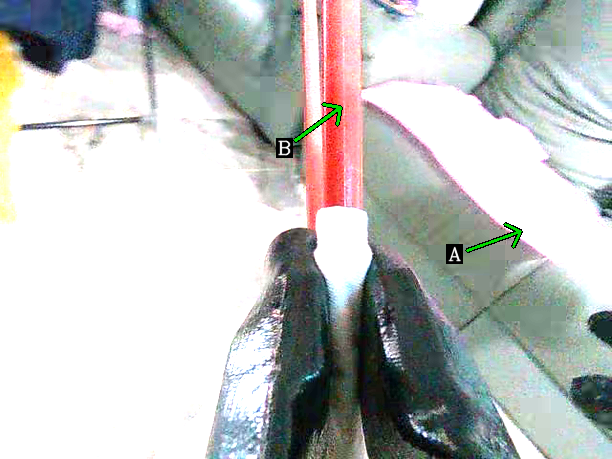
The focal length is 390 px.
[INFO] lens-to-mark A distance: 69.8cm.
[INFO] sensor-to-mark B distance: 8.8cm.
